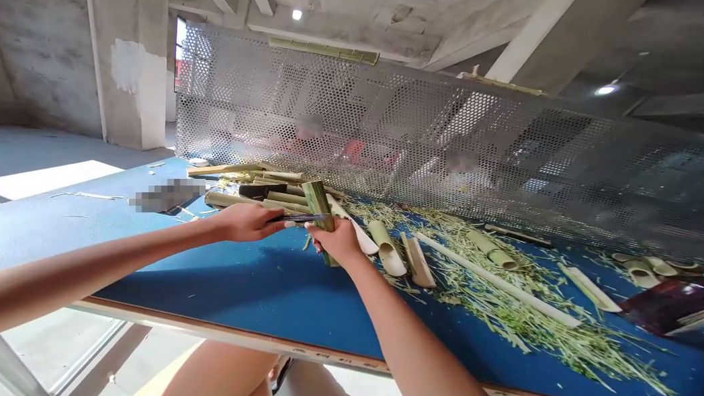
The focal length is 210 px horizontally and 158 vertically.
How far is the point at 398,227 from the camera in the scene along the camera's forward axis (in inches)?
25.92

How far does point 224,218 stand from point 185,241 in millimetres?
60

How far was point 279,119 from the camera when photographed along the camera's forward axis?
4.562 ft

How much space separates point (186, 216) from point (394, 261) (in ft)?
1.350

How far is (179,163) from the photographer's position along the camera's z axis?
1.808ft

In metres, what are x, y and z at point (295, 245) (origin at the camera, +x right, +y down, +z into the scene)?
(-0.105, 0.115, 0.387)

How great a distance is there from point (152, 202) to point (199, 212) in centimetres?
10.2

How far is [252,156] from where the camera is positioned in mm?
951

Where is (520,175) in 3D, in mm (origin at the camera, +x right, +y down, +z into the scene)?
(1221, -245, 2121)

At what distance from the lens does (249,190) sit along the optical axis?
49.9 cm

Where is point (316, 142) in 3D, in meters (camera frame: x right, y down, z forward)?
(-0.226, -0.469, 1.332)

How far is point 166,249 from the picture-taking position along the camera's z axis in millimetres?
208

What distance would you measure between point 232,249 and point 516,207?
1585mm

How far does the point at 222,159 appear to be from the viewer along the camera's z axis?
0.727m

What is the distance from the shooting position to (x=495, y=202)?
1.465m

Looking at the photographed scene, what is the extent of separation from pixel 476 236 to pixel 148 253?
0.822 meters

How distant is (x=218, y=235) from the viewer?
25.2cm
